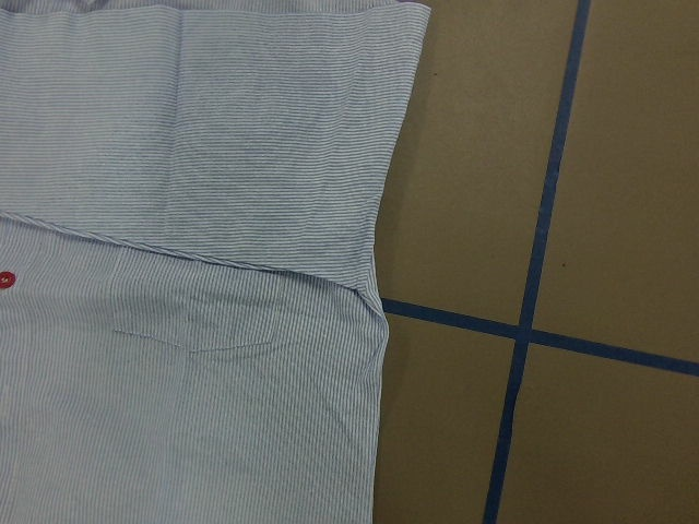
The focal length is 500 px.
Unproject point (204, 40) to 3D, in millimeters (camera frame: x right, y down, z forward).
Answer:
(-109, -164, 378)

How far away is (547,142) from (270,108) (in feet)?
0.699

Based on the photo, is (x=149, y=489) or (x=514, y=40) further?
(x=514, y=40)

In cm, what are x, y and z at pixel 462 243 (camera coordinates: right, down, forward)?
(8.4, -1.2, 37.9)

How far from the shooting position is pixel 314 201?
366 millimetres

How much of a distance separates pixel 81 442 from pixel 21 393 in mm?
55

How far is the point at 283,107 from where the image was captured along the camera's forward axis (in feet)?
1.229

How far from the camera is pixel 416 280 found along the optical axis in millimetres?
375

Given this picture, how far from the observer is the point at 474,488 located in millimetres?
364

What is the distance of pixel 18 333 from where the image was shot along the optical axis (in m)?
0.354

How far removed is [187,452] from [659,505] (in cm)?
34.3

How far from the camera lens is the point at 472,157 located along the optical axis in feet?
1.264

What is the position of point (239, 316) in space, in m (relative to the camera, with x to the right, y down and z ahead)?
(-0.080, 0.040, 0.361)

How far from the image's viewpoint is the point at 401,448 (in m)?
0.364

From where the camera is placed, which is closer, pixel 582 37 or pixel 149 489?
pixel 149 489

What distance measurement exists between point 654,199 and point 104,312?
0.418 meters

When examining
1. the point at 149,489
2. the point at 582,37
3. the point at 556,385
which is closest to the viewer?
the point at 149,489

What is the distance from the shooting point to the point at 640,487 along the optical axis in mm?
369

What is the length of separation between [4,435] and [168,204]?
0.634 feet

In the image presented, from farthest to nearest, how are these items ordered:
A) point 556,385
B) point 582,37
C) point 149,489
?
point 582,37 > point 556,385 > point 149,489

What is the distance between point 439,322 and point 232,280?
0.504 feet

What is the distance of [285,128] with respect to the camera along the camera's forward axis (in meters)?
0.373

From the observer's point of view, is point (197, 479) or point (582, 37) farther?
point (582, 37)
